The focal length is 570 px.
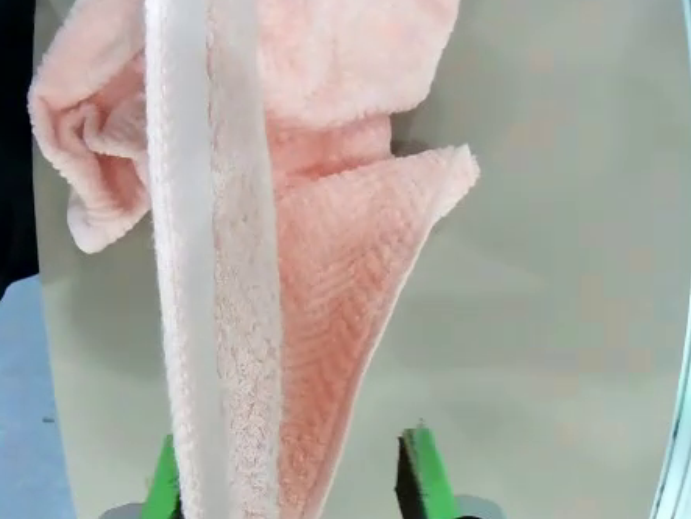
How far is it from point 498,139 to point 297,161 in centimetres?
16.9

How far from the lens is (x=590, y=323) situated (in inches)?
17.70

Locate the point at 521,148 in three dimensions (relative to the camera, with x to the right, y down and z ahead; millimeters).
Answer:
(143, -91, 439)

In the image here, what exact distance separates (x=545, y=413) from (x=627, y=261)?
15.0 cm

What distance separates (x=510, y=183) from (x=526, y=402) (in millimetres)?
187

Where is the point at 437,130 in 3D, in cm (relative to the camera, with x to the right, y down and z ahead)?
(7.4, -10.4, 44.4)

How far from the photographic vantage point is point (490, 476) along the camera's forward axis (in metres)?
0.47

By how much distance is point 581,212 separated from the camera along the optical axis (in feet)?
1.44

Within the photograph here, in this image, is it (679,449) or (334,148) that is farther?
(679,449)

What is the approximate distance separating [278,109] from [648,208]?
312 millimetres

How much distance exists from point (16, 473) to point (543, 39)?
1914mm

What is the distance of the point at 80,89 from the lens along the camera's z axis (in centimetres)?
42.6

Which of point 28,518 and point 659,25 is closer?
point 659,25

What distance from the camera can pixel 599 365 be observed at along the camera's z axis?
0.45m

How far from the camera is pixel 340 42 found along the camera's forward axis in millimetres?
383

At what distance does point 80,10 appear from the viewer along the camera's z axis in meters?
0.43

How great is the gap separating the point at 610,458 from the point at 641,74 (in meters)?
0.34

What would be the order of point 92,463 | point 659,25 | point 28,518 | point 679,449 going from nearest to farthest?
point 659,25
point 92,463
point 679,449
point 28,518

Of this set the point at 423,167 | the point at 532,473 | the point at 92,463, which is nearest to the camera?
the point at 423,167

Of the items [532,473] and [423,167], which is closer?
[423,167]

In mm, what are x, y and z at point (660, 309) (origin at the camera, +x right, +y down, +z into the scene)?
(276, 38, 441)

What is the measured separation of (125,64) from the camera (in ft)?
1.44

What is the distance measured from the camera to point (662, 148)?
1.394 feet
